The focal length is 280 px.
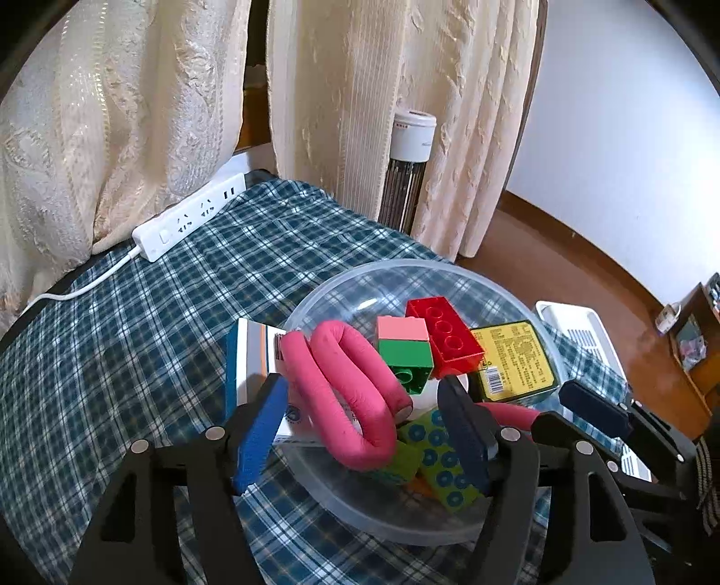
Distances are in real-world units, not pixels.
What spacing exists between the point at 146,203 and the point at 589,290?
233.7 cm

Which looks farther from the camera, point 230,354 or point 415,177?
point 415,177

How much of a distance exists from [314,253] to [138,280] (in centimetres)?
22.1

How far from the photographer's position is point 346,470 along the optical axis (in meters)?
0.156

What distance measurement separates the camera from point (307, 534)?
12.4 centimetres

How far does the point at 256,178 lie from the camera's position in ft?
1.409

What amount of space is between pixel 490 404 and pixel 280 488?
14.4 cm

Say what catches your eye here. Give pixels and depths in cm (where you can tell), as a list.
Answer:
- clear plastic bowl (405, 266)
- pink-and-green brick (405, 346): 16.0 cm
- bent pink foam roller (362, 396): 11.9 cm
- blue-and-white box (250, 355): 13.0 cm
- yellow tin (513, 355): 18.2 cm
- white power strip (189, 221): 30.4 cm

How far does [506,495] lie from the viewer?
49mm

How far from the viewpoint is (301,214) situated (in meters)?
0.352

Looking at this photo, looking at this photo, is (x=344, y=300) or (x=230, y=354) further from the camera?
(x=344, y=300)

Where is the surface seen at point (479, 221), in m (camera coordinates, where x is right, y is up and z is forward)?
(0.609, 0.425, 1.287)

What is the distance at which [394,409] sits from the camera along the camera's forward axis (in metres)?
0.124

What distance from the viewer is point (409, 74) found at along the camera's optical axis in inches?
21.12

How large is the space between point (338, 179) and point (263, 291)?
0.324 metres

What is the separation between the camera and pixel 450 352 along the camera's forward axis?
0.547 feet

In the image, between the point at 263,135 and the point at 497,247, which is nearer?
the point at 263,135

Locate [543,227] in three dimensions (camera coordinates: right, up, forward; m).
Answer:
(1.630, 0.694, 2.025)
